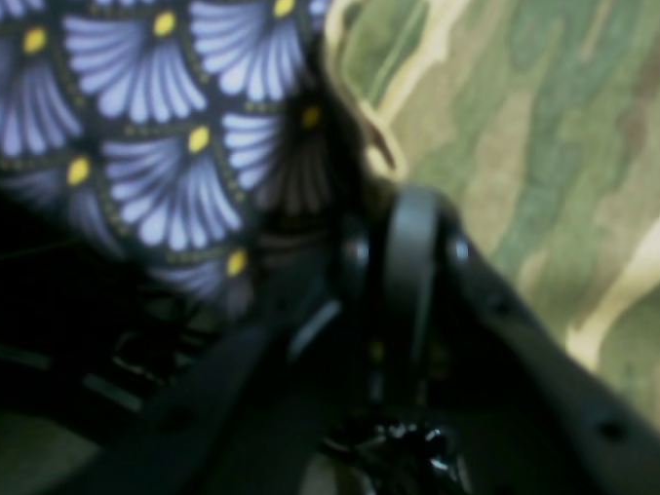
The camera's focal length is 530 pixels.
larger camera distance the point at 495,190 or the point at 418,219 = point at 495,190
the point at 255,194 distance from lens (cm) = 12.6
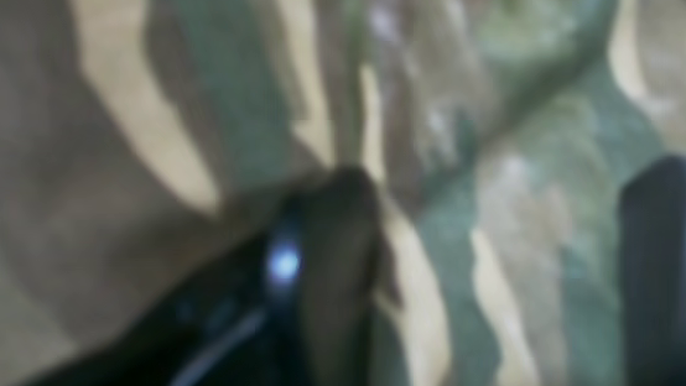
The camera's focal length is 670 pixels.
the point at 175,119 distance from lens (cm) = 11.5
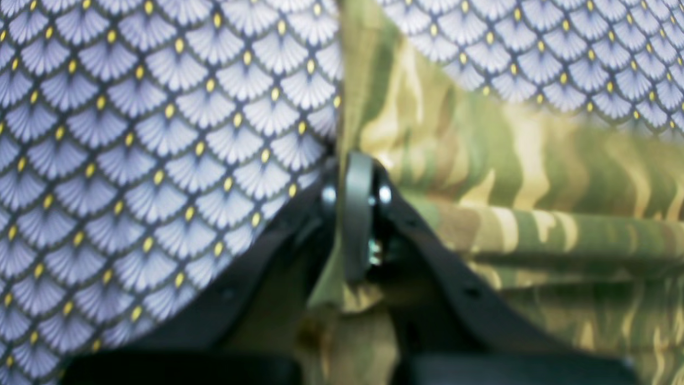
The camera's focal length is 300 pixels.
the point at 175,194 distance from lens (cm) = 18.3
